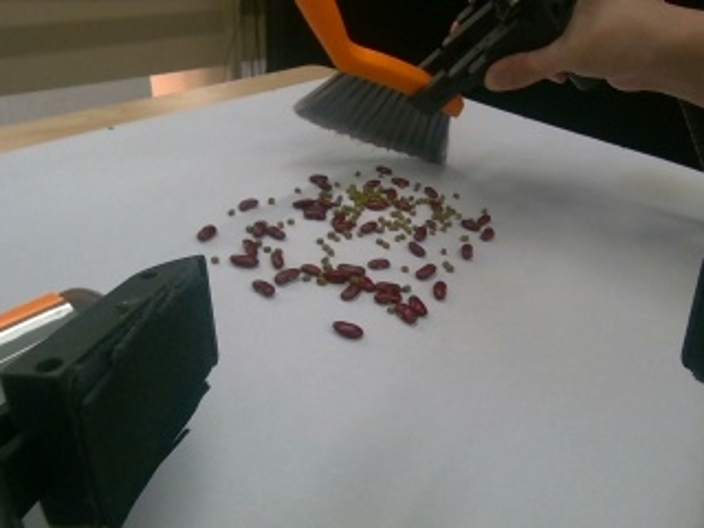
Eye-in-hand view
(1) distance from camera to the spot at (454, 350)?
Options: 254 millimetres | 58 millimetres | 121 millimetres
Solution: 254 millimetres
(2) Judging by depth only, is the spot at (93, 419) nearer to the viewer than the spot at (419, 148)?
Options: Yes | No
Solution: Yes
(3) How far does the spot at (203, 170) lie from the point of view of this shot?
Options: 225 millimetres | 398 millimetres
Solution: 398 millimetres
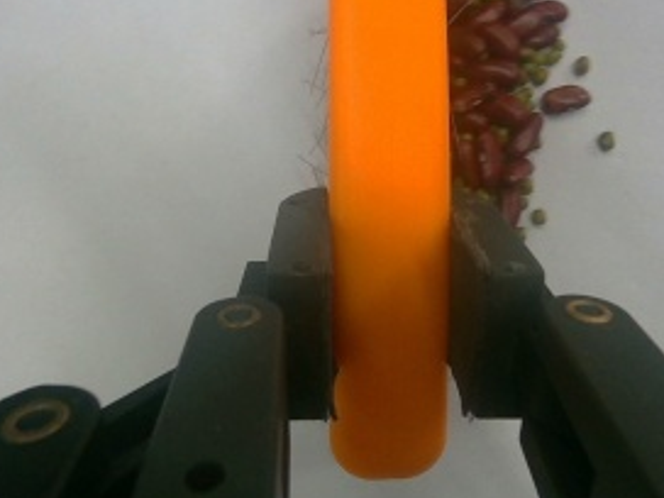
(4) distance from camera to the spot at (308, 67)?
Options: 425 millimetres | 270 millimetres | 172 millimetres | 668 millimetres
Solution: 172 millimetres
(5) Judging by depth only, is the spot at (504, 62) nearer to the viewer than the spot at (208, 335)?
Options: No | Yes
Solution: No
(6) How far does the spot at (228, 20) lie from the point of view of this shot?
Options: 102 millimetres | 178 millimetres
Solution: 178 millimetres
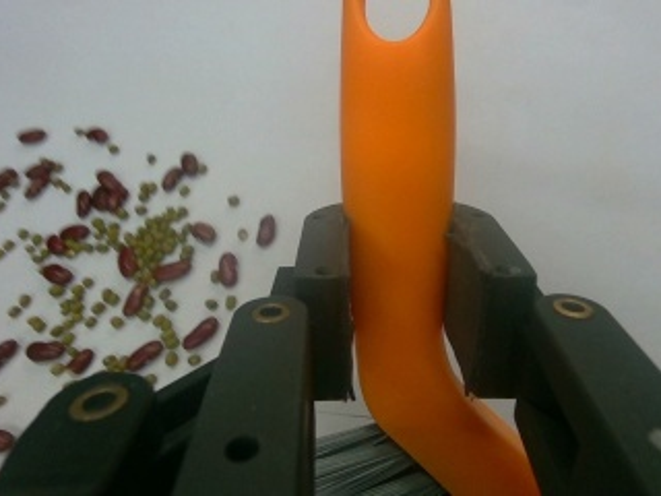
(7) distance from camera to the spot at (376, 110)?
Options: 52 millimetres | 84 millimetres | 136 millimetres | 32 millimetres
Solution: 84 millimetres
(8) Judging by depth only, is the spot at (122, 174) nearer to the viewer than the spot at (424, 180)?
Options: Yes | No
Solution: No
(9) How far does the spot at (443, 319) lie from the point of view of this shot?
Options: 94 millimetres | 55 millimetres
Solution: 94 millimetres
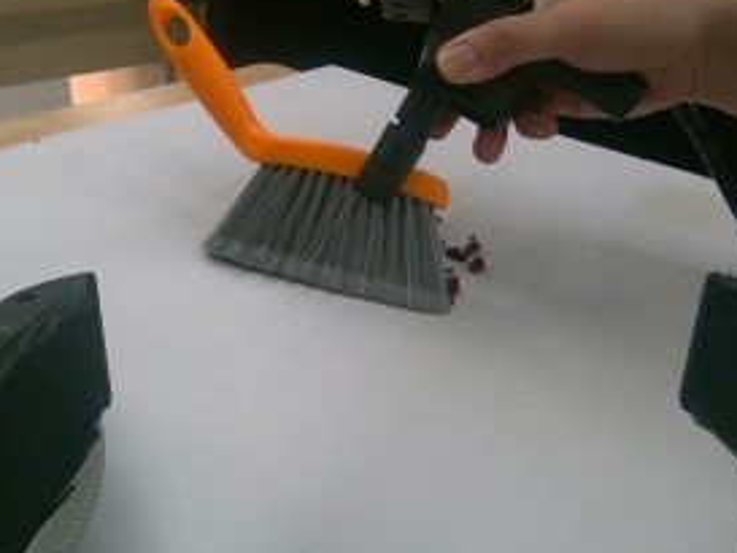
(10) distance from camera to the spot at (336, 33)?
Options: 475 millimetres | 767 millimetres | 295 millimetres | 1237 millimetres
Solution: 1237 millimetres
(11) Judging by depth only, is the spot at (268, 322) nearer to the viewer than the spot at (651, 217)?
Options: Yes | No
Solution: Yes
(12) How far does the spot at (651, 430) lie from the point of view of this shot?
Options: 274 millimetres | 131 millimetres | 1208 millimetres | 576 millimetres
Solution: 274 millimetres
